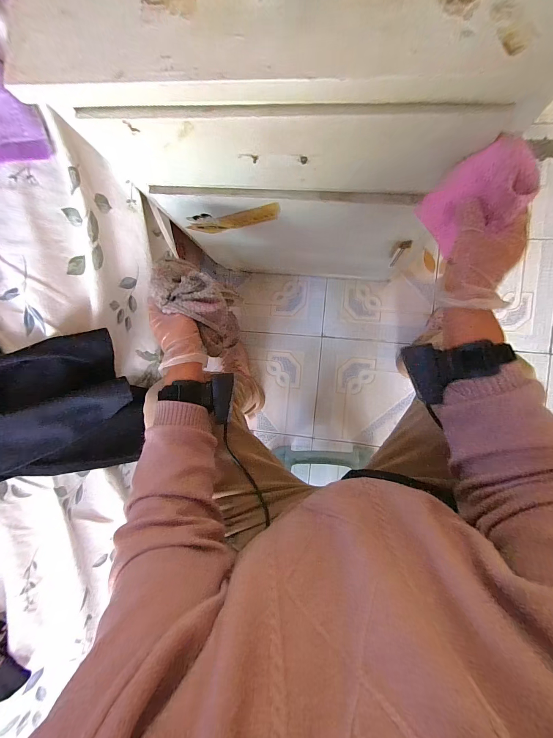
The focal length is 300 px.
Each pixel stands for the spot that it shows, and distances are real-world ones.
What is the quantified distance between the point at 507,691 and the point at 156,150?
54.7 centimetres

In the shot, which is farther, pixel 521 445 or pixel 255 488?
pixel 255 488

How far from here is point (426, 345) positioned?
13.22 inches

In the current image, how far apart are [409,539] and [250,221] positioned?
0.503m

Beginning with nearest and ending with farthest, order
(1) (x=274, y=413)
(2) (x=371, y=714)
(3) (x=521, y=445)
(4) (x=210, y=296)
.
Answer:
(2) (x=371, y=714), (3) (x=521, y=445), (4) (x=210, y=296), (1) (x=274, y=413)

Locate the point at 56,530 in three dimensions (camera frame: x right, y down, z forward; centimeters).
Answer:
(-33.8, 24.8, 45.8)

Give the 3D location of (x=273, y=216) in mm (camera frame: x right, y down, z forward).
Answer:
(-5, -252, 491)

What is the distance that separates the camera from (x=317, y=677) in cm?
17.5

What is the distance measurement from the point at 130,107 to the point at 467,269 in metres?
0.379

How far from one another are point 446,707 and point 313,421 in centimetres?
77.2

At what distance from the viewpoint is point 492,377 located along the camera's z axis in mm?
292

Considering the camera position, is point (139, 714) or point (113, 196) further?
point (113, 196)

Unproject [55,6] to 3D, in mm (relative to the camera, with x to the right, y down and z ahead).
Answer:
(-207, -339, 278)

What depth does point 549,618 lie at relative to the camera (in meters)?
0.150

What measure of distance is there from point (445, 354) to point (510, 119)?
0.726ft

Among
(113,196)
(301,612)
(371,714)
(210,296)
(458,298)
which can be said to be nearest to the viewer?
(371,714)

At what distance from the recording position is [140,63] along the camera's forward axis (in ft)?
0.859

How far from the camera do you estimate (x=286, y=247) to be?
2.887 feet

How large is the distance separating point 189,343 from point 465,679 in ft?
1.240

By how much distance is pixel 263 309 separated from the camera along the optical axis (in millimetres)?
933

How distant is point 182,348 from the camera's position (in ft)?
1.299

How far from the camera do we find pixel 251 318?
92.8cm

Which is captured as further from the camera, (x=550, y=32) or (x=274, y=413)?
(x=274, y=413)
